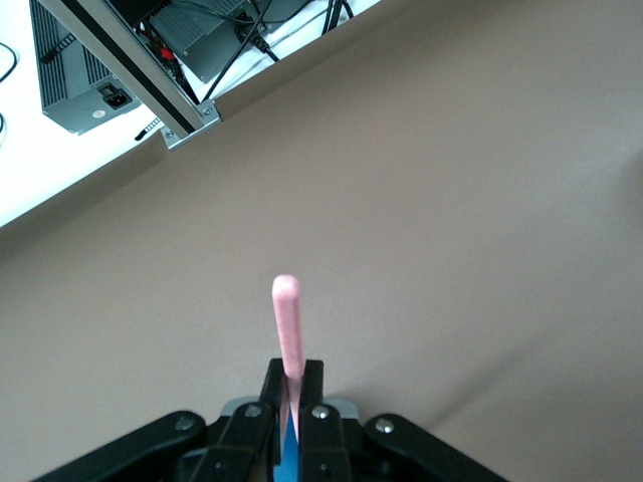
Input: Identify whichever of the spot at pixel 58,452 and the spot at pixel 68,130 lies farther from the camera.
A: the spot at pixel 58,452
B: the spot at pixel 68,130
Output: B
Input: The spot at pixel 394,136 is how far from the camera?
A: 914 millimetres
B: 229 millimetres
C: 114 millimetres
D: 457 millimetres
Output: D
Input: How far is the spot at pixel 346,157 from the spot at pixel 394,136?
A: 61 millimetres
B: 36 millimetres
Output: A
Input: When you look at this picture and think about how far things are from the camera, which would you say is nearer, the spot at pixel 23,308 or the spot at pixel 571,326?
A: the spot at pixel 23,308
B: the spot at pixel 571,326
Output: B
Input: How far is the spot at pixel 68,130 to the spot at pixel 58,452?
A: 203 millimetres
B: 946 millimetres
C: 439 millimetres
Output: C
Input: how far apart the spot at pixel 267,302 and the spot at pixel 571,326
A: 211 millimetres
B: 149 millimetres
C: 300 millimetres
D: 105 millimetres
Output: C
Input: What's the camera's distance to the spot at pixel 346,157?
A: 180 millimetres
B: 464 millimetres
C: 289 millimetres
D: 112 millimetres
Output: B
